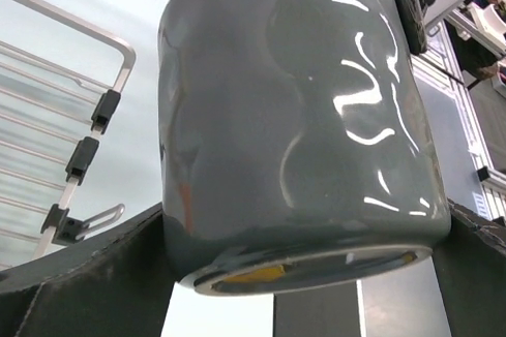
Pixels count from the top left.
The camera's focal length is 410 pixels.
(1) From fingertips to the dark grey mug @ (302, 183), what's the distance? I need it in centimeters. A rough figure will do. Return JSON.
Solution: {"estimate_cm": 6}
